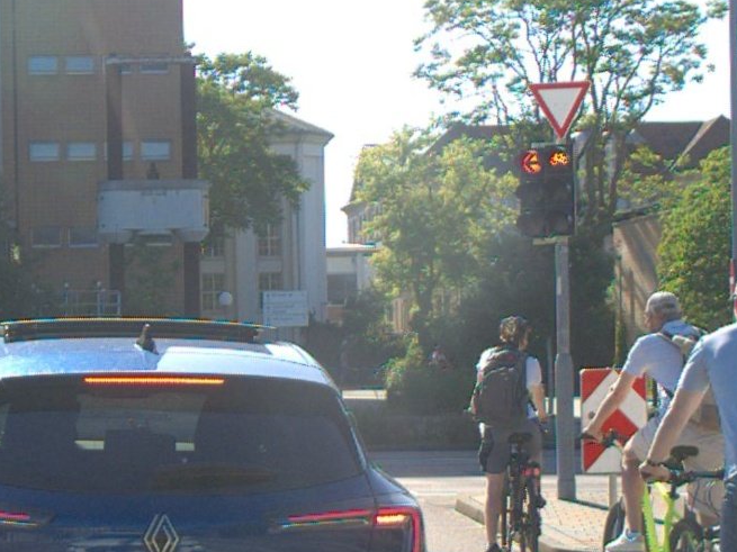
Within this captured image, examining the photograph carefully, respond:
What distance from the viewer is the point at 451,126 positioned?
71343mm

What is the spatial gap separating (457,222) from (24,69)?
65.1 ft

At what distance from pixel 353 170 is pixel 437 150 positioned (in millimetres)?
8361

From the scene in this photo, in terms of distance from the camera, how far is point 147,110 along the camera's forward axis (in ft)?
261

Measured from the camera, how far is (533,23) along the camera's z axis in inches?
2691

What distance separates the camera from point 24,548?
187 inches

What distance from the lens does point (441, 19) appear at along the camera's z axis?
228 feet

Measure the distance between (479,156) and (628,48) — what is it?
15.4 m

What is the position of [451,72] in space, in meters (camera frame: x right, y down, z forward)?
(3.20, -7.61, 72.88)

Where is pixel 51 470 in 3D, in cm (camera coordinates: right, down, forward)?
(-85, 50, 483)

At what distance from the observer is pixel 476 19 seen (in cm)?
7376

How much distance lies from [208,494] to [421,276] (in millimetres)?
75160

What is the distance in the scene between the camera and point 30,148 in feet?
258

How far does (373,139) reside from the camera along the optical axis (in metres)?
79.2

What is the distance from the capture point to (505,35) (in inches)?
2836

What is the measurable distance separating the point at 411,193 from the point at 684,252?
33.7 meters

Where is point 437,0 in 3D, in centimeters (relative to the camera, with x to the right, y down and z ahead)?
(252, -990, 6995)
